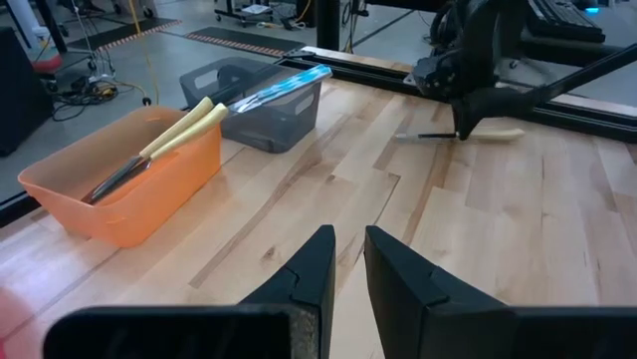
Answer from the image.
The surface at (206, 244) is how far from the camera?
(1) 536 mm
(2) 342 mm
(2) 342 mm
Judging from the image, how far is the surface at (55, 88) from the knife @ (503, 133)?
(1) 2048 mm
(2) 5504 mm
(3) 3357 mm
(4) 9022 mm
(3) 3357 mm
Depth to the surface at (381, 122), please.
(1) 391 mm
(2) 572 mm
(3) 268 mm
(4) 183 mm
(2) 572 mm
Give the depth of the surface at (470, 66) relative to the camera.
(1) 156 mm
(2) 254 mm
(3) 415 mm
(3) 415 mm
